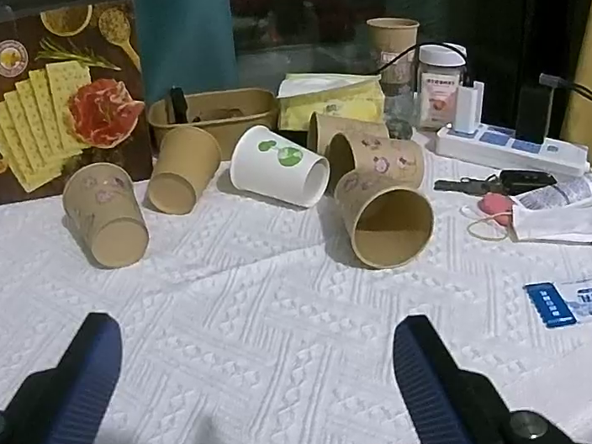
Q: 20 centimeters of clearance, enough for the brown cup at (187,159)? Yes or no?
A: yes
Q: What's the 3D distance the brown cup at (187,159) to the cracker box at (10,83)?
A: approx. 22.6 centimeters
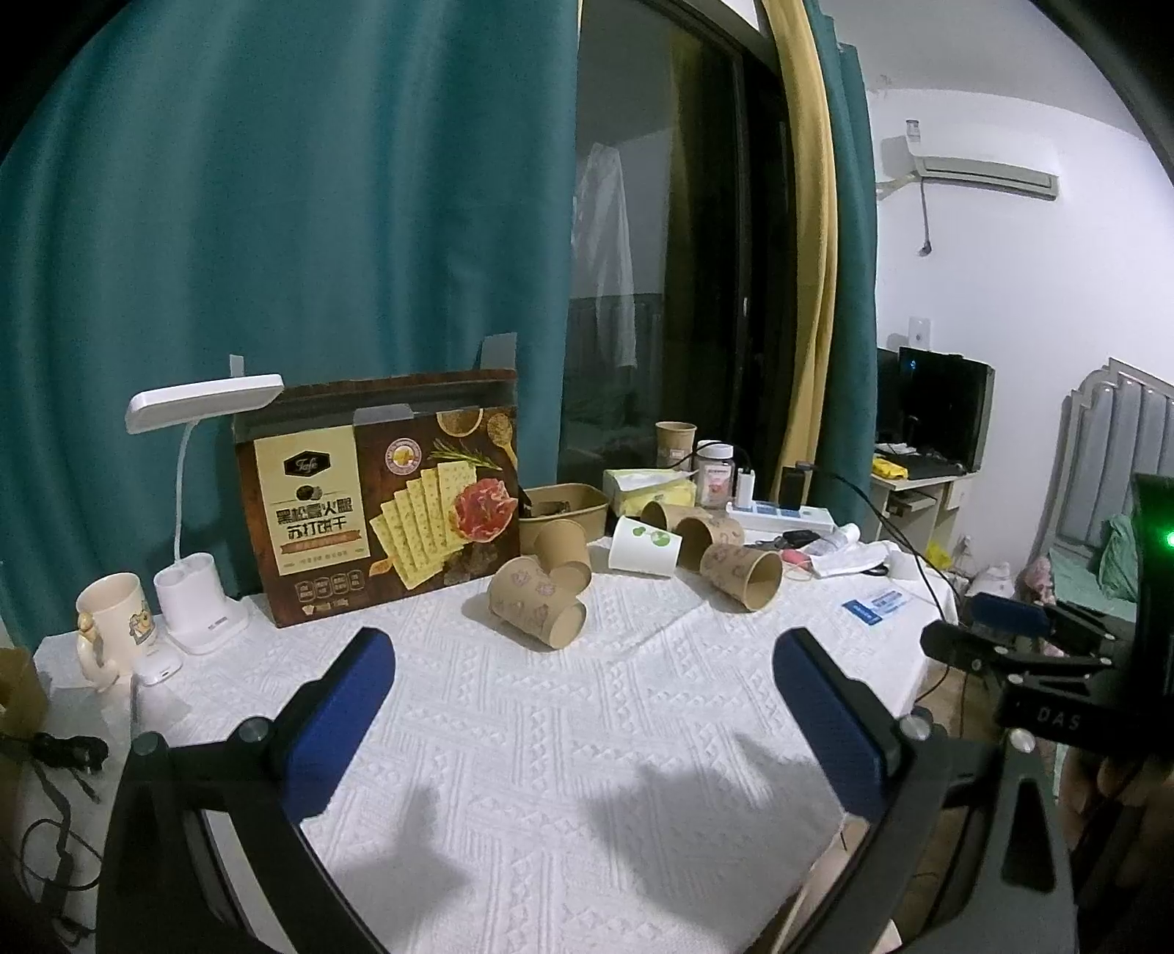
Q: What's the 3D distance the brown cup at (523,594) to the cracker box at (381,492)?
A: approx. 19.7 centimeters
